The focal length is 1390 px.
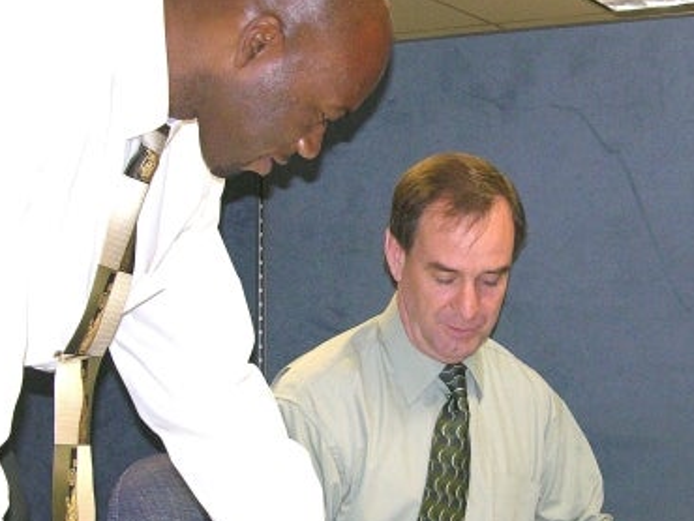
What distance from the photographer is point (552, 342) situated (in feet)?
7.46

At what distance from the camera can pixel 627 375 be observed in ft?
7.25

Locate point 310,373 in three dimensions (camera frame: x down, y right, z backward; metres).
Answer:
(0.17, -0.06, -2.12)

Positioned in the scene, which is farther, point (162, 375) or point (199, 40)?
point (162, 375)

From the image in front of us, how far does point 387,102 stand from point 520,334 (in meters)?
0.47

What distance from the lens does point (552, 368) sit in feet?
7.45

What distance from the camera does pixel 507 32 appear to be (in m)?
2.34

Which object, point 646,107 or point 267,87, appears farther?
point 646,107

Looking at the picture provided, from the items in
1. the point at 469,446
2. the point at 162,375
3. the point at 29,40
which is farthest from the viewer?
the point at 469,446

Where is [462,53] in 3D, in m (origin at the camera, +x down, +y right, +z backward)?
(-0.35, 0.20, -2.37)

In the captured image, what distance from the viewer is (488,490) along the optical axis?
83.3 inches

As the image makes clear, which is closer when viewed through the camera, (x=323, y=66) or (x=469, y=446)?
(x=323, y=66)

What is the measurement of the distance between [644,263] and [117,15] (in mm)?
1119

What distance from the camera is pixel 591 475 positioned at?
2168mm

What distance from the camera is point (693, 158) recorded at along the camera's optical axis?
2181 mm

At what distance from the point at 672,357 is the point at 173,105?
1063 mm

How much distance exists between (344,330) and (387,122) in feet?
1.22

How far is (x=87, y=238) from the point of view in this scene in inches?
54.5

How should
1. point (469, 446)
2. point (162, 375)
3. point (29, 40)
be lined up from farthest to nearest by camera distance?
point (469, 446) → point (162, 375) → point (29, 40)

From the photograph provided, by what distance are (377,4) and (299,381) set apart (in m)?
0.82

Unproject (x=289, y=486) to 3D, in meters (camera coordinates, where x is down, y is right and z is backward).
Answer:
(0.28, -0.07, -1.68)

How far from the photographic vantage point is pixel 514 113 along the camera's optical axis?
7.61 feet

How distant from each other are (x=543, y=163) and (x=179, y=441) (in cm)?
87
